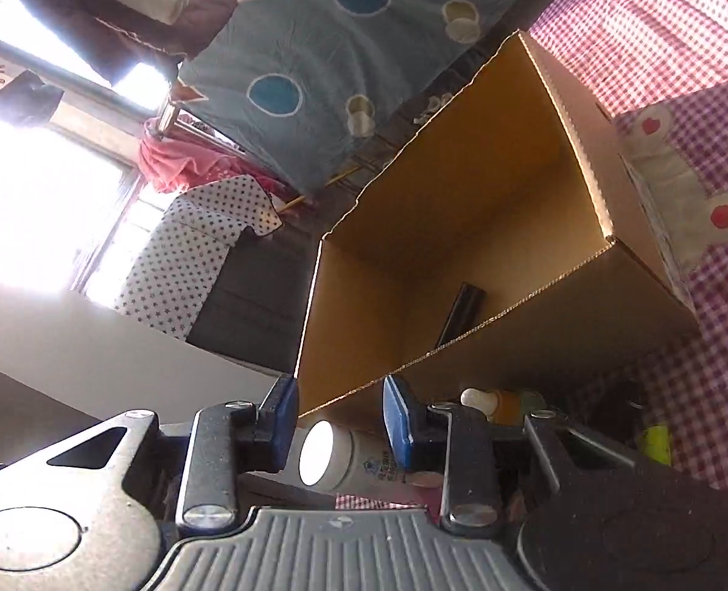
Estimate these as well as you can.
- estimated depth of the white bottle at (345, 460): 29 cm
- camera-to-dropper bottle at (498, 399) distance: 22 cm
- camera depth of the box at (467, 226): 43 cm
- farther item, the green lighter at (656, 442) vs point (249, 210): point (249, 210)
